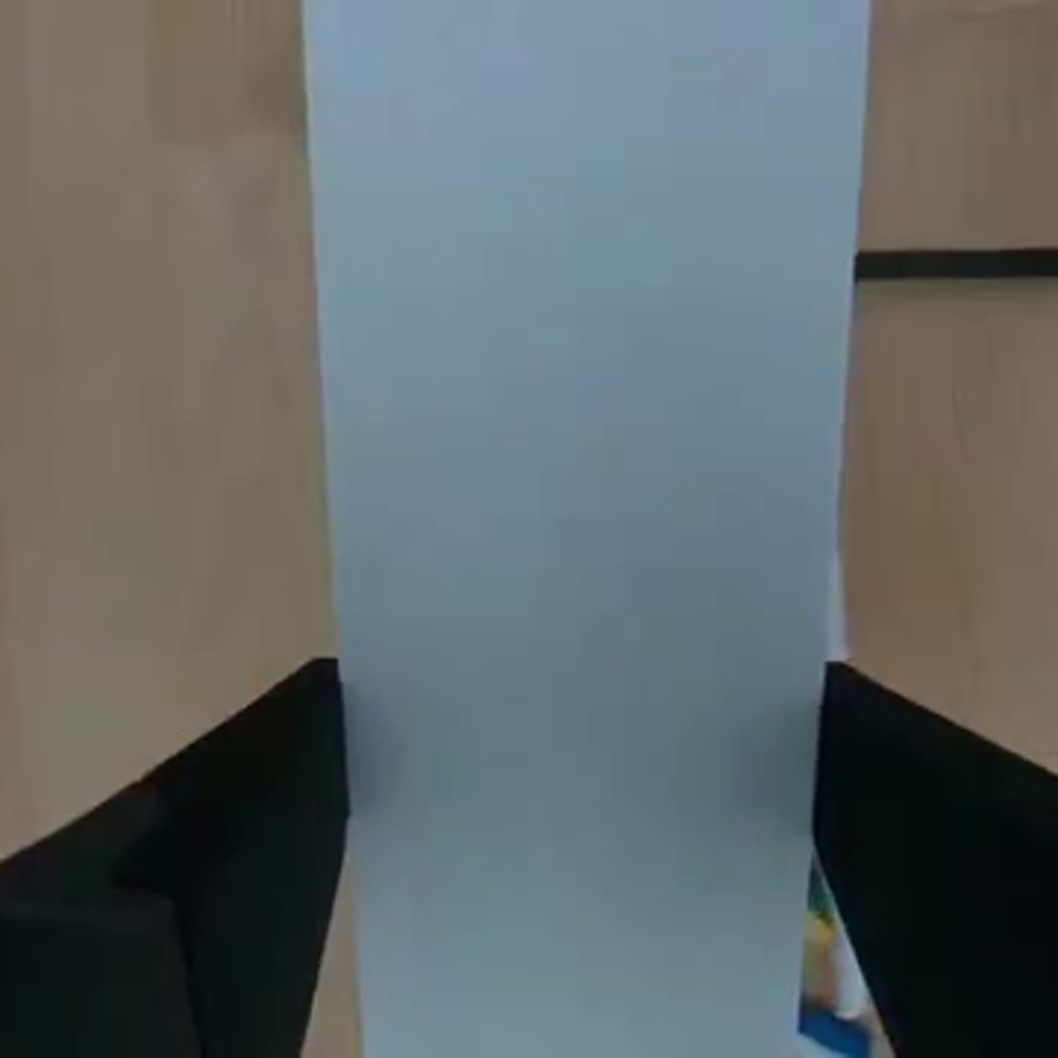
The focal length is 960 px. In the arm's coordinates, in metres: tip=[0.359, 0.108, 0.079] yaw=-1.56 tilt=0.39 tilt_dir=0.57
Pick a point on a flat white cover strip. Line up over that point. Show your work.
Flat white cover strip: pixel (577, 442)
Where the gripper would land: (578, 693)
Error right in the picture ≈ 0.001 m
Error up in the picture ≈ 0.028 m
Picture right, in the arm's axes = (cos(yaw), sin(yaw)) = (cos(-1.56), sin(-1.56)) = (0.011, -1.000)
Picture up, in the arm's axes = (-sin(yaw), cos(yaw)) = (1.000, 0.011)
Move = error right * picture right + error up * picture up = 0.001 * (0.011, -1.000) + 0.028 * (1.000, 0.011) = (0.028, -0.001) m
Target = tip + move = (0.359, 0.108) + (0.028, -0.001) = (0.387, 0.107) m
Distance to move = sqrt(0.028^2 + (-0.001)^2) = 0.028 m
Lined up before moving (within 0.02 m)? 0.028 >= 0.02, so no
